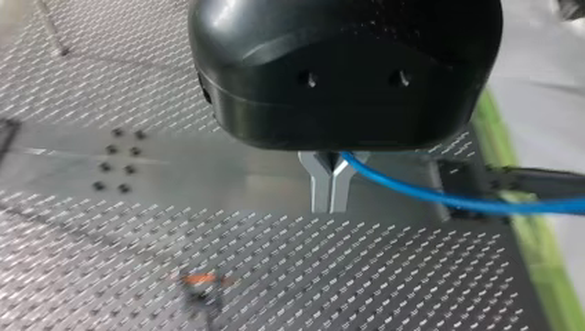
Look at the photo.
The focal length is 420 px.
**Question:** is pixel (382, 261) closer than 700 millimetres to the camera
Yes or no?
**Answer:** Yes

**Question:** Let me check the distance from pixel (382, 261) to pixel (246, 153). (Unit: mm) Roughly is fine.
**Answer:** distance from pixel (382, 261) to pixel (246, 153) is roughly 232 millimetres

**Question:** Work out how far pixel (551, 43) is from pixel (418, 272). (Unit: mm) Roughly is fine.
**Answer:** Pixel (551, 43) and pixel (418, 272) sit about 635 millimetres from each other.

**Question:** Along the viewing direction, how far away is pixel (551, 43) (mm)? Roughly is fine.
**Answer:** In this image, the depth of pixel (551, 43) is roughly 851 millimetres.

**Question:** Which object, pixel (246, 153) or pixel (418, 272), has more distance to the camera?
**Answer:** Given pixel (246, 153) and pixel (418, 272), the farther one from the lens is pixel (246, 153).

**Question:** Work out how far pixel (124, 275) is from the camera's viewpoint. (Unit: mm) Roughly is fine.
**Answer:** The distance from the camera to pixel (124, 275) is 460 millimetres.

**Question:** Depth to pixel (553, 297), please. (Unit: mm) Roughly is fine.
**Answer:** The scene depth at pixel (553, 297) is 514 millimetres.

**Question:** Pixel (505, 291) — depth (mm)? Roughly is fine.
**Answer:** Pixel (505, 291) has a depth from the camera of 506 millimetres.

